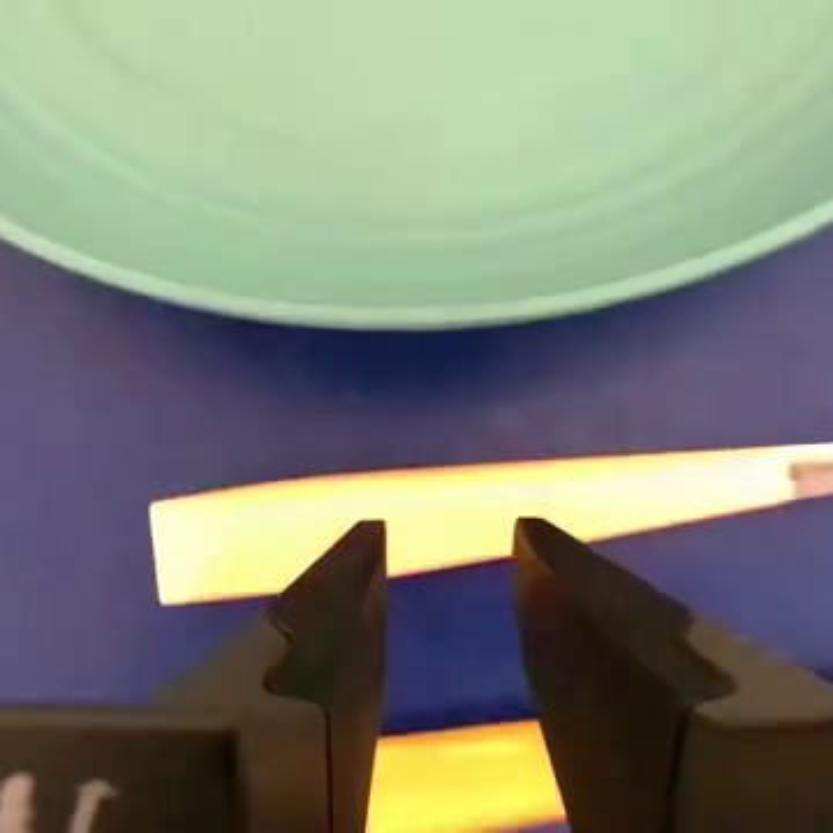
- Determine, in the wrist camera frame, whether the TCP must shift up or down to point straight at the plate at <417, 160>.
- up
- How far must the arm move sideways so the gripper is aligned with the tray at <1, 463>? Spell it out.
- three inches to the left
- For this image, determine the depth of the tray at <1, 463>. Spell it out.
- six inches
